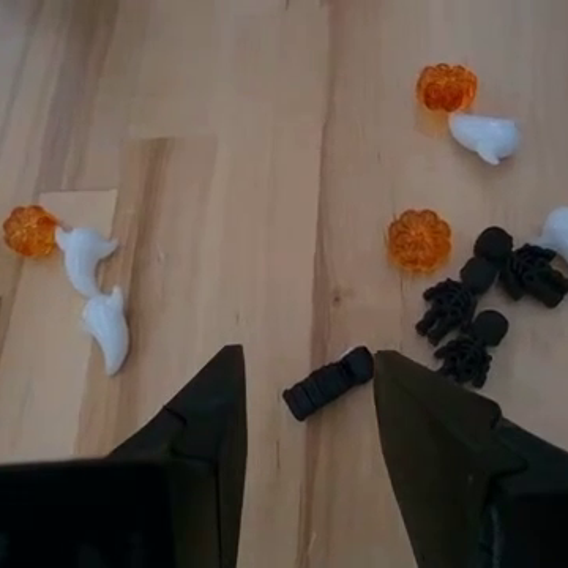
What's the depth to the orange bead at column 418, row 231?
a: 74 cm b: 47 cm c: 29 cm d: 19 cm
d
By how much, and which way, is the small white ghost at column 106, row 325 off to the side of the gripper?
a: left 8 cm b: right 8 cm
a
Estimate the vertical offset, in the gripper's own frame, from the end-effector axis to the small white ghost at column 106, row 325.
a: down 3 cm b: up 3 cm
a
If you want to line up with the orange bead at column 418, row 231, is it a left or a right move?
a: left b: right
b
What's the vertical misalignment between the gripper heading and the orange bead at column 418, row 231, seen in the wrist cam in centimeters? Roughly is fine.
Up 1 cm.
